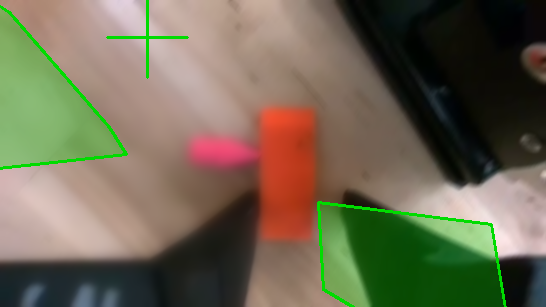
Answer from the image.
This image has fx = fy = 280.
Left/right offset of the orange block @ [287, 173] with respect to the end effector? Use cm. I'd say 0.7 centimetres to the left.
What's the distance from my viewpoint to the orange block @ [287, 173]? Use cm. That's 10.0 centimetres.
